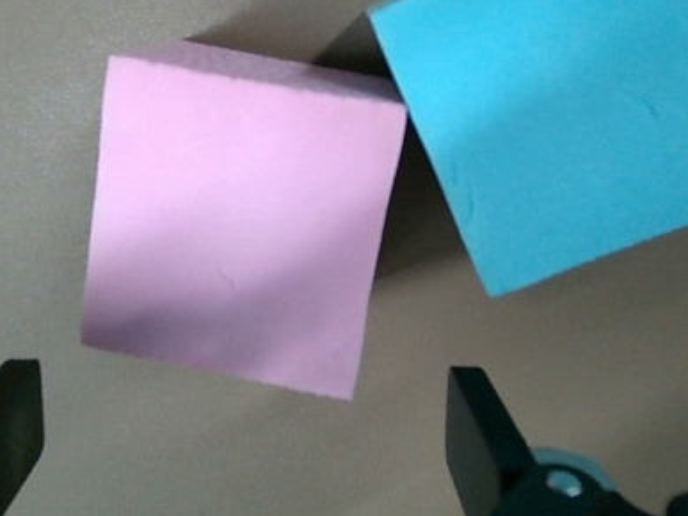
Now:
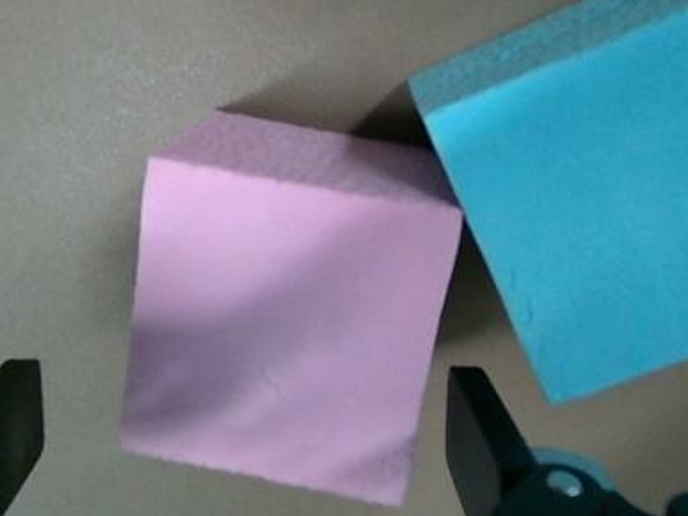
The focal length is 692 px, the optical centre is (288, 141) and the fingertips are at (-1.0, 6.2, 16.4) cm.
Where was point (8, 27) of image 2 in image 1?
out of view
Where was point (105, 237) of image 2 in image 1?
[75, 166]
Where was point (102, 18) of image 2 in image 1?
out of view
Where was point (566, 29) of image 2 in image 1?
out of view
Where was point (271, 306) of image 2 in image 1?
[225, 203]
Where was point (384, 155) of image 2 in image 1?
[341, 76]
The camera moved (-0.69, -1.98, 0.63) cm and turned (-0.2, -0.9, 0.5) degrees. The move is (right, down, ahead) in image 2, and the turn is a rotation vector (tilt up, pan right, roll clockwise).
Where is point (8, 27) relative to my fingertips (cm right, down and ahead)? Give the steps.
Match in image 1: out of view, so can't triangulate
Depth: about 18.5 cm
Right of the camera = (x - centre x) * depth / focal length = (8 - 288) * 18.5 / 692 = -7.5 cm
Down from the camera = (y - centre y) * depth / focal length = (27 - 141) * 18.5 / 692 = -3.0 cm
From the fingertips = (right, down, depth) - fingertips = (-7.5, -3.0, 18.5) - (-1.0, 6.2, 16.4) = (-6.5, -9.2, 2.1) cm
If I closed now, would that point be between the fingertips? no
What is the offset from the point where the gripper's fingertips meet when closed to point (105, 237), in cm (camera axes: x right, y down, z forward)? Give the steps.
Match in image 1: (75, 166)
Lens distortion: small
Without the rotation = (75, 166) rotated by (0.2, 0.9, -0.5) degrees = (87, 165)
Parallax in y = 165 - 237 = -72 px
Pixels from centre = 165 - 141 = 24 px
Depth = (focal length * move down - pixels from centre * move ahead) / parallax = (692 * (-1.98) - 24 * 0.63) / (-72) = (-1370.16 - 15.12) / (-72) = -1385.28 / (-72) = 19.2 cm
Right of the camera = (x - centre x) * depth / focal length = (105 - 288) * 19.2 / 692 = -5.1 cm
Down from the camera = (y - centre y) * depth / focal length = (237 - 141) * 19.2 / 692 = 2.7 cm
From the fingertips = (right, down, depth) - fingertips = (-5.1, 2.7, 19.2) - (-1.0, 6.2, 16.4) = (-4.1, -3.5, 2.8) cm
If I closed now, would that point be between the fingertips? no
